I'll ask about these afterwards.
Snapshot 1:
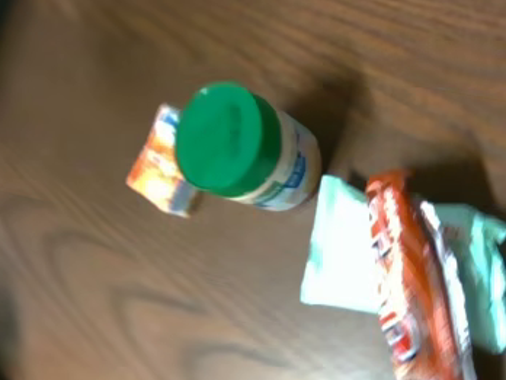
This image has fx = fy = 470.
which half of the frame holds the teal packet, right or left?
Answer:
Right.
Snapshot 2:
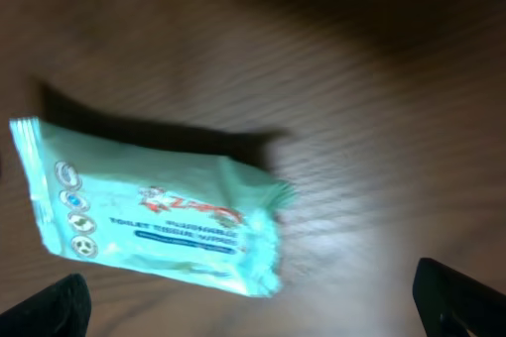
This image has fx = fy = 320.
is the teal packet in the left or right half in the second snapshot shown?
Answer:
Left.
